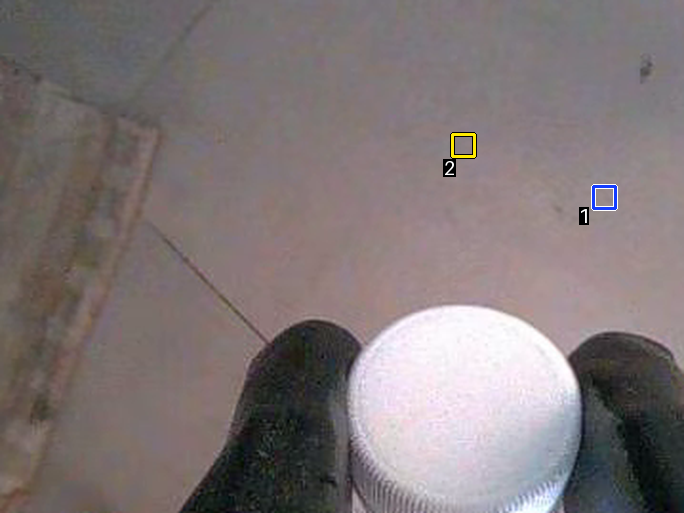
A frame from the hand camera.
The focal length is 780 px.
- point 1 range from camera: 25 inches.
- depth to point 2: 26 inches.
